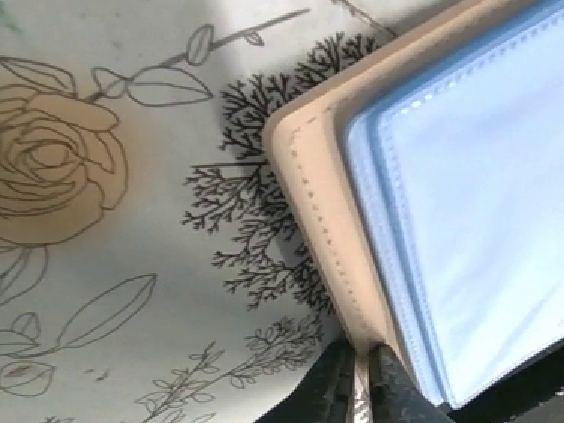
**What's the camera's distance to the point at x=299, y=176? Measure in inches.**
approximately 4.2 inches

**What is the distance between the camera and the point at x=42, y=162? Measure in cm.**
approximately 9.7 centimetres

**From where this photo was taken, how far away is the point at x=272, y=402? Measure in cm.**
approximately 14.9 centimetres

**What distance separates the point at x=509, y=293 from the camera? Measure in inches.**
approximately 5.6 inches

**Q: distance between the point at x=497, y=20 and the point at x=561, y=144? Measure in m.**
approximately 0.031 metres

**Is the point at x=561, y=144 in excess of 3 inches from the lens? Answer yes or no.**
yes

